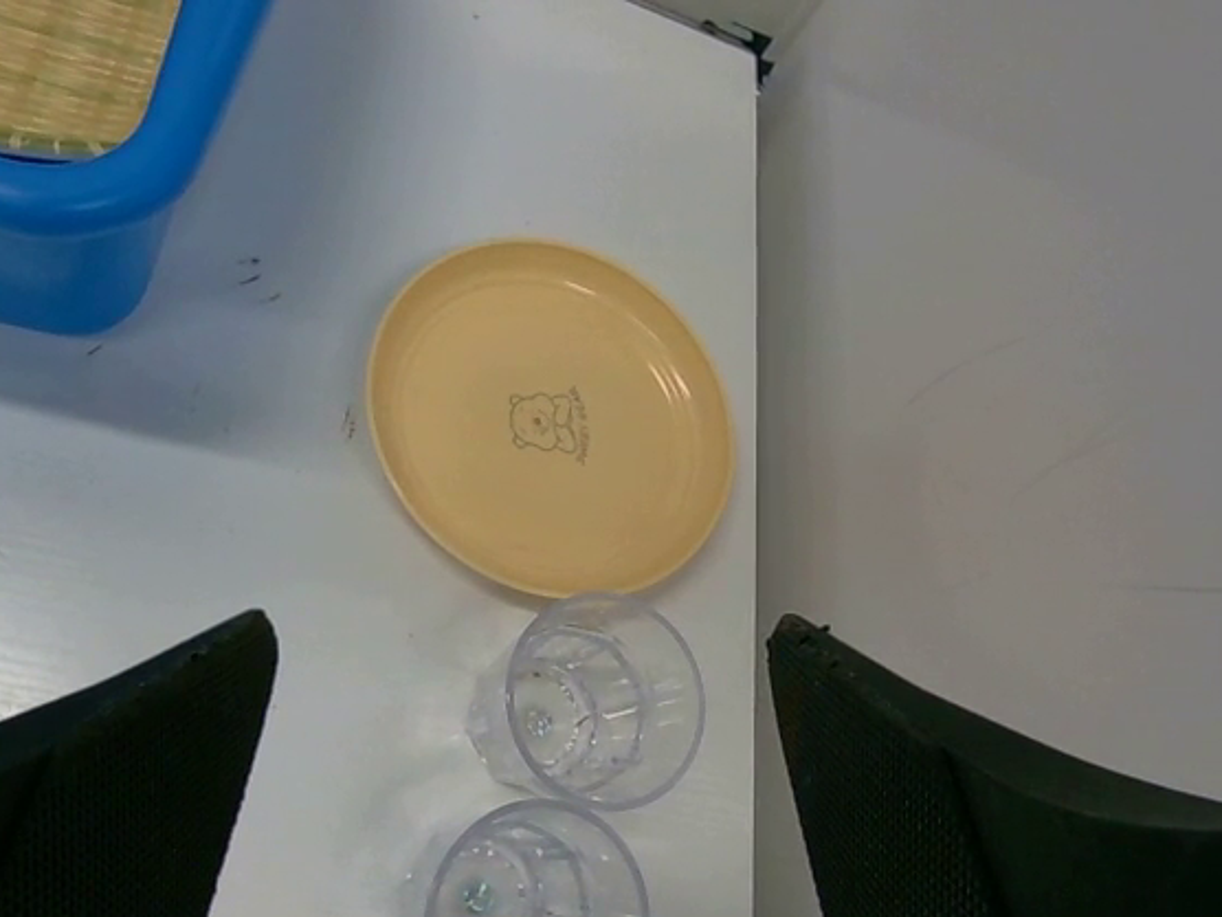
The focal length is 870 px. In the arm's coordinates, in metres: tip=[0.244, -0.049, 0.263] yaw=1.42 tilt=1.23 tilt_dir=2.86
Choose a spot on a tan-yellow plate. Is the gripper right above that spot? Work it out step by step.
Tan-yellow plate: at (552, 418)
Going straight down, the gripper lands at: (345, 749)
Error right in the image ≈ 0.094 m
Error up in the image ≈ 0.173 m
Image right, in the arm's axes = (cos(yaw), sin(yaw)) = (cos(1.42), sin(1.42)) = (0.150, 0.989)
Image up, in the arm's axes = (-sin(yaw), cos(yaw)) = (-0.989, 0.150)
Move = error right × image right + error up × image up = 0.094 × (0.150, 0.989) + 0.173 × (-0.989, 0.150) = (-0.157, 0.119) m
Target = tip + move = (0.244, -0.049) + (-0.157, 0.119) = (0.087, 0.070) m
Length of the move = √((-0.157)² + 0.119²) = 0.197 m
Lined up (within 0.02 m)? 0.197 ≥ 0.02, so no
